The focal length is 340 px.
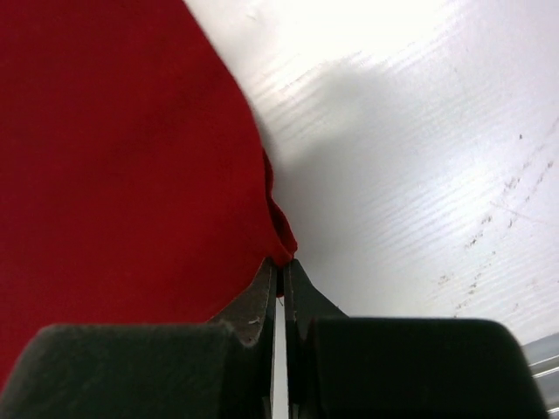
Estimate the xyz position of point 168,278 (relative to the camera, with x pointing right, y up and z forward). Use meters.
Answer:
(-0.063, -0.037, 0.187)

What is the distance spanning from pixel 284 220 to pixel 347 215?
31 millimetres

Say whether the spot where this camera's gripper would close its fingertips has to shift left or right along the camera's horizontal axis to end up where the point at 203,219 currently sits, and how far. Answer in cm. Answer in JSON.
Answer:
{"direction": "left", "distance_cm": 3.8}

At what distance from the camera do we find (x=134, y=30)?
0.148 m

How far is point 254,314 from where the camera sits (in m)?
0.083

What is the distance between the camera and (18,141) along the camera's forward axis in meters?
0.173

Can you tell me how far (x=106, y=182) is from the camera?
17.4 cm

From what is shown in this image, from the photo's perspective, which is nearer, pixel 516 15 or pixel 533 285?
pixel 516 15

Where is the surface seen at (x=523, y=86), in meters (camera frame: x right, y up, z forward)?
(0.101, 0.052, 0.141)

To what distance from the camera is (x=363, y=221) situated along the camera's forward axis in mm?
169

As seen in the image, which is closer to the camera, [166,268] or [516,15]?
[516,15]

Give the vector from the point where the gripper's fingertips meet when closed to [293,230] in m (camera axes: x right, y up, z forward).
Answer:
(0.008, 0.013, 0.028)

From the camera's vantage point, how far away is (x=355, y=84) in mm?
151

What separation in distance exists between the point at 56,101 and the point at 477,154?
7.91 inches

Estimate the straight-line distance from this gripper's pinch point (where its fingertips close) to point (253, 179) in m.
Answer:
0.043

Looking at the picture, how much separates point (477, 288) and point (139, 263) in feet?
0.595

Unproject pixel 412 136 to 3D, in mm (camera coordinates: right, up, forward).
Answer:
(60, 34, 154)

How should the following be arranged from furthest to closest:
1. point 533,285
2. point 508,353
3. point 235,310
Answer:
point 533,285 → point 235,310 → point 508,353

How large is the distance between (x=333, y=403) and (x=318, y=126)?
14.0 cm

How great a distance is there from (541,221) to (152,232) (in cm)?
19.2

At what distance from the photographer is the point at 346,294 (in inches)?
7.30

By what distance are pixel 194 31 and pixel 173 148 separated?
0.173ft

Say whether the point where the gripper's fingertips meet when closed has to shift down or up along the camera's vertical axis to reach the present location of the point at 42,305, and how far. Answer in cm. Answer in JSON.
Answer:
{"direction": "down", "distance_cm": 3.5}

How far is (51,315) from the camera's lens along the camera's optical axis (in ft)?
0.686

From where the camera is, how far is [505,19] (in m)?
0.134

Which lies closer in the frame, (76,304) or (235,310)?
(235,310)

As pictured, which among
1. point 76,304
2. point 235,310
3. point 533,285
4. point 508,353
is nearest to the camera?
point 508,353
